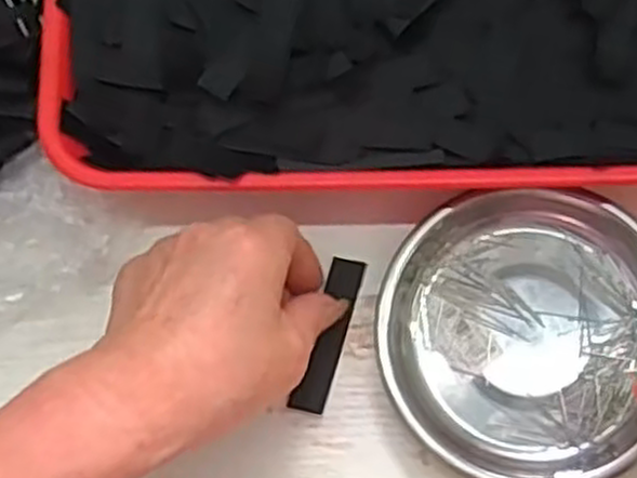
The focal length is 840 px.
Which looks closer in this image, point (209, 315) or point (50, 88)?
point (209, 315)

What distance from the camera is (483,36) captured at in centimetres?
37.7

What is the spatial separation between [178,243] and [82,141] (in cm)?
8.5

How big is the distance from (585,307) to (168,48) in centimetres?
21.8

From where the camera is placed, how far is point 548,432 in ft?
1.150

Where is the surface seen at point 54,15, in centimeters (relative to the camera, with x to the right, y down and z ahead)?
(-11.2, -9.5, 37.9)

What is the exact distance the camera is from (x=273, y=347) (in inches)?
12.00

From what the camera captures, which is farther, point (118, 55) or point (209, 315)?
point (118, 55)

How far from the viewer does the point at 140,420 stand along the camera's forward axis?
277 millimetres

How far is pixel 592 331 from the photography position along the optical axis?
36.1cm

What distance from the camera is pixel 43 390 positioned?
0.951 ft

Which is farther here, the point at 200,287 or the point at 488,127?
the point at 488,127

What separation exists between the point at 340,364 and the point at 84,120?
0.151m

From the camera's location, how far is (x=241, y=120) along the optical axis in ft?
1.214

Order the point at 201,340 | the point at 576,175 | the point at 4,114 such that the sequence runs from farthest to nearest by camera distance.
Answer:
1. the point at 4,114
2. the point at 576,175
3. the point at 201,340

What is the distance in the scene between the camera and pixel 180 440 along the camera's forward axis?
284 mm

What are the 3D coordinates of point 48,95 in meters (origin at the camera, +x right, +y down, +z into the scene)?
(-0.112, -0.059, 0.369)

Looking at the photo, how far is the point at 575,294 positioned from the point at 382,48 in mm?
140

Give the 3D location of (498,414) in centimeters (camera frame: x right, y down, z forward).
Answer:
(7.7, 7.6, 35.4)

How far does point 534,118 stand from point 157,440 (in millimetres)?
211

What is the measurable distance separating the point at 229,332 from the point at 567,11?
0.211m

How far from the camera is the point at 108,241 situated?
14.77 inches

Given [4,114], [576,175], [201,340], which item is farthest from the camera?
[4,114]
